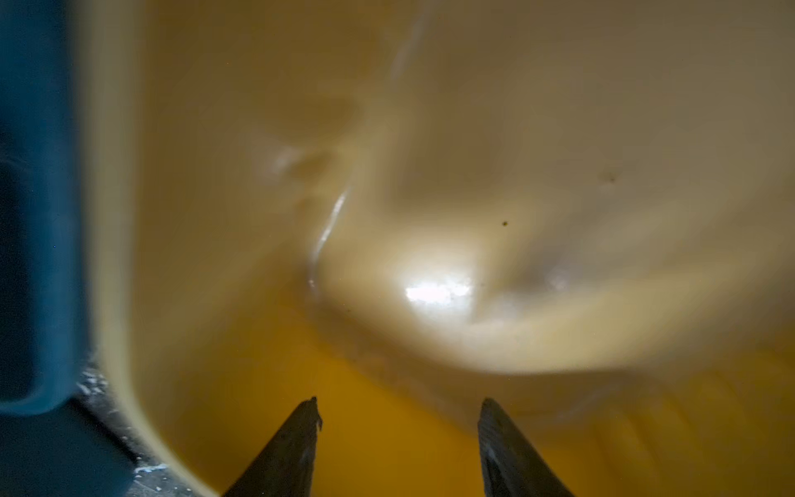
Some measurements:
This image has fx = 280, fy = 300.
The range from the camera to the yellow bin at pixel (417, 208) is 10 cm.
In the gripper's frame, the yellow bin sits relative to its pointing line, up or down, at 6 cm up.
